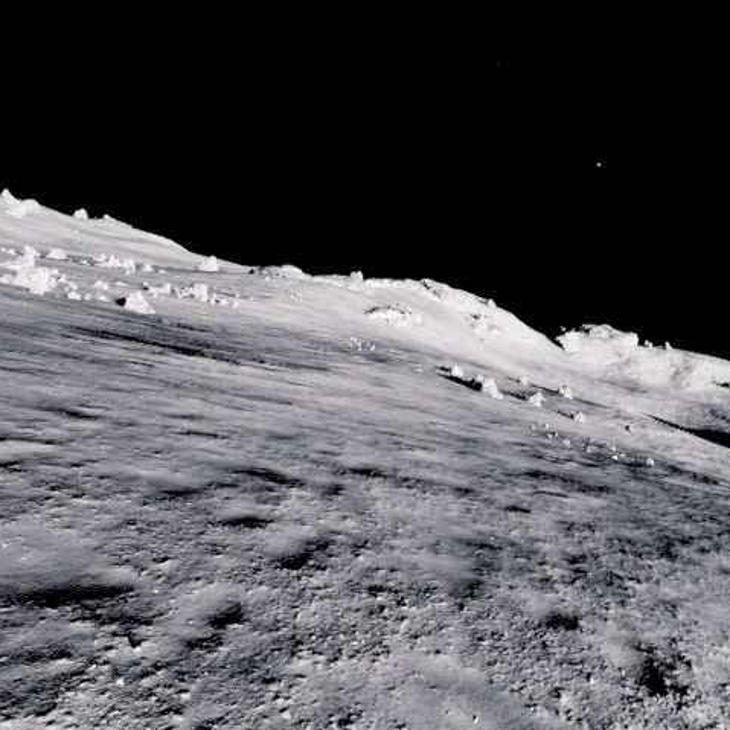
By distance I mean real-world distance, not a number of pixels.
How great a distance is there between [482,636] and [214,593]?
2820mm

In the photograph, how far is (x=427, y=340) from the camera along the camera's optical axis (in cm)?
7504

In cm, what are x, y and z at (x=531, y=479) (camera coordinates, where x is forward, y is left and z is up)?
(1260, -438, -301)

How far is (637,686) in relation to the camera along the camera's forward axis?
4936mm

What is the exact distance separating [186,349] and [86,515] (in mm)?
15860

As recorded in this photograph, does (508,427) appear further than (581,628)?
Yes

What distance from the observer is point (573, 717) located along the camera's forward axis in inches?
168

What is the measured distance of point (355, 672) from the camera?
4217mm

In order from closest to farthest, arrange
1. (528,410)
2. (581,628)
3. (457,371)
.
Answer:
(581,628)
(528,410)
(457,371)

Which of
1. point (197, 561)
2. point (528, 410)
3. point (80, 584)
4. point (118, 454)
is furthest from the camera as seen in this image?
point (528, 410)

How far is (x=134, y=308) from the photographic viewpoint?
3095 cm

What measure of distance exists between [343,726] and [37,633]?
247 centimetres

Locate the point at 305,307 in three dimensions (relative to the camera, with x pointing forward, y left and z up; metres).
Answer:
(62.09, 7.35, 7.25)

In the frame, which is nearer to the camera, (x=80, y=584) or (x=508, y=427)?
(x=80, y=584)

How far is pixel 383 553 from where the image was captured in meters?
6.53

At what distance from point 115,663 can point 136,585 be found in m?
1.00

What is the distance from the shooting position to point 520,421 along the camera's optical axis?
83.2 ft

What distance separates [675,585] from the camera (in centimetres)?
786

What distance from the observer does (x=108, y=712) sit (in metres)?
3.36

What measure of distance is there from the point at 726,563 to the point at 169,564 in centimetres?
1061

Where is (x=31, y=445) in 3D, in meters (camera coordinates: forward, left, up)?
(7.39, 4.86, -1.19)

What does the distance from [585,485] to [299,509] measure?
948 cm
